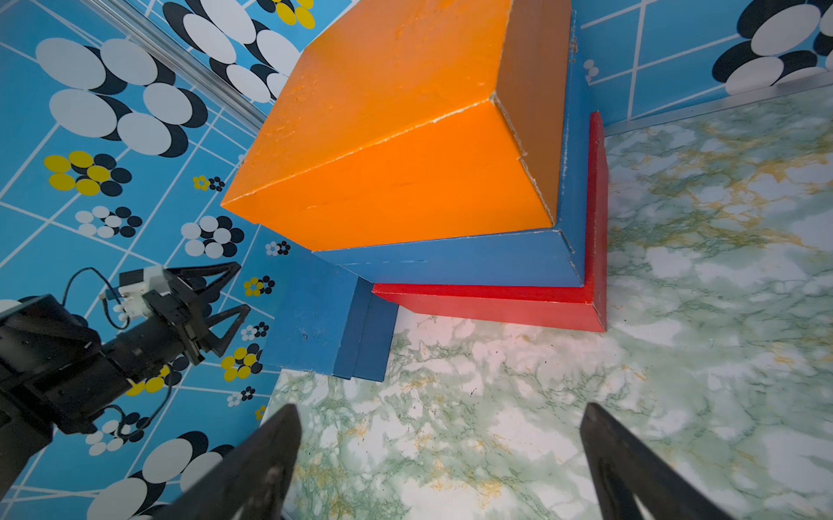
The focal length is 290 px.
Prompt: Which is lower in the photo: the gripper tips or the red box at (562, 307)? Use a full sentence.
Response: In the photo, the gripper tips appear lower than the red box at (562, 307).

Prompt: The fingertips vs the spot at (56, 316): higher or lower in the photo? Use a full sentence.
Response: The fingertips are lower in the photo.

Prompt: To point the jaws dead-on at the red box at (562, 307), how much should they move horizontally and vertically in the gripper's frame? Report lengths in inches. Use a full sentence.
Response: The in-plane displacement from the gripper axis to the red box at (562, 307) amounts to 5.5 inches to the right and 4.1 inches down.

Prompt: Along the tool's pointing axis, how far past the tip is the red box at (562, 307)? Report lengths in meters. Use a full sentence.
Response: In the pointing direction, the distance still to close between the jaws and the red box at (562, 307) is 0.202 meters.

